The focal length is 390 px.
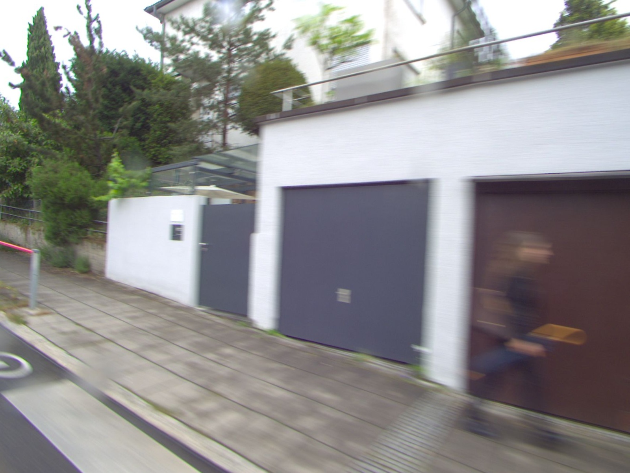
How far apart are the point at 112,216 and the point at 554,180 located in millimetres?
8104

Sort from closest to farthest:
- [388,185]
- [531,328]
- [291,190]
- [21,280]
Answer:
[531,328] < [388,185] < [291,190] < [21,280]

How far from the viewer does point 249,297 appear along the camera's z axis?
595 centimetres

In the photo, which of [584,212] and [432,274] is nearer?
[584,212]

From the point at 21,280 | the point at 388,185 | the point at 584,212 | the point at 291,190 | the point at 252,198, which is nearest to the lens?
the point at 584,212

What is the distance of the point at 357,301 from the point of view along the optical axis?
4796 millimetres

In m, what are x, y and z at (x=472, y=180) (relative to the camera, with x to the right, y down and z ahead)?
(1.60, -0.54, 3.91)

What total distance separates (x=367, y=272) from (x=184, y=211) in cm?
370

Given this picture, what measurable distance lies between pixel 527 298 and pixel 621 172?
1.46m

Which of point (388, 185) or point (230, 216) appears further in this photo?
point (230, 216)

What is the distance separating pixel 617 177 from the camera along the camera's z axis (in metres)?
3.22

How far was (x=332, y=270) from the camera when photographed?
5.04 meters

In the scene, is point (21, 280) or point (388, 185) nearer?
point (388, 185)

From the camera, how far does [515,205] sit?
12.7ft

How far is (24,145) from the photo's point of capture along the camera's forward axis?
1127 centimetres

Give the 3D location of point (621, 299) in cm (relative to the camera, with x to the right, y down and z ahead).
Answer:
(272, 54, 335)

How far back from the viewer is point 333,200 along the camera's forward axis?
510cm

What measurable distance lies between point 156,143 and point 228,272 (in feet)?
24.9

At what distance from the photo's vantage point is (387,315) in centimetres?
457

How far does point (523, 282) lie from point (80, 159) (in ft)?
33.0

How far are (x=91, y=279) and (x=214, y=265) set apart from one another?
3549 mm

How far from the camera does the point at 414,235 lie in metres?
4.40

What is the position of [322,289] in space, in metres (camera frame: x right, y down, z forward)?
(0.11, 0.69, 5.16)
